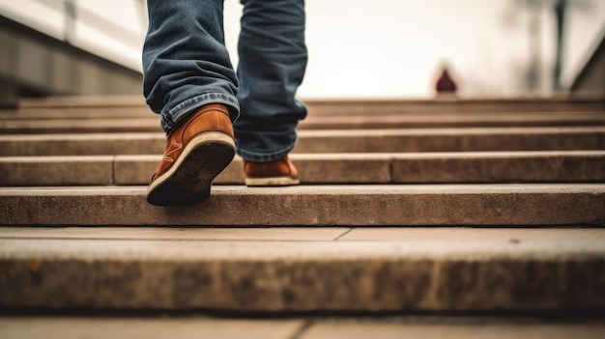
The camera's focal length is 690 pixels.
Which has the lower depth value, the white rubber sole at (272, 182) or the denim cuff at (194, 105)? Answer: The denim cuff.
Quick check: width of the brown leather shoe at (193, 157) (feet)? Answer: 0.4 feet.
what is distance of the brown leather shoe at (193, 157) to the camera
(Unit: feet) Answer: 3.9 feet.
